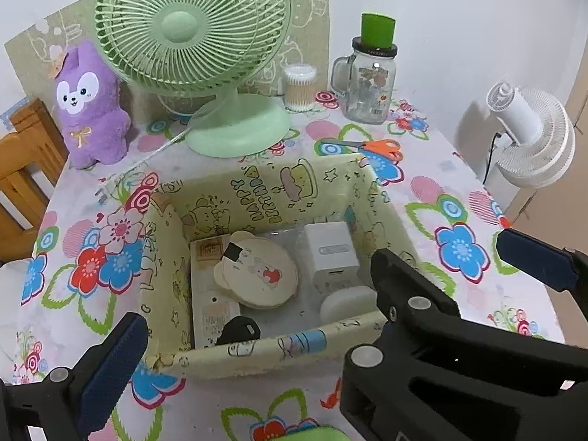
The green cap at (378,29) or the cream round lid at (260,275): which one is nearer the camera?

The cream round lid.

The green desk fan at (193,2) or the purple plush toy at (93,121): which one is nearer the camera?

The green desk fan.

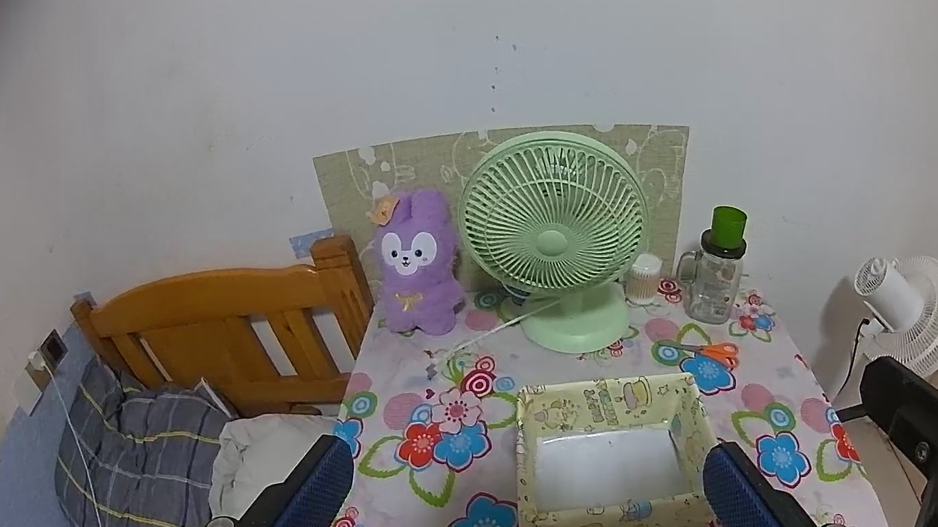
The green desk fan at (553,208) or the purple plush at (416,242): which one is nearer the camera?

The green desk fan.

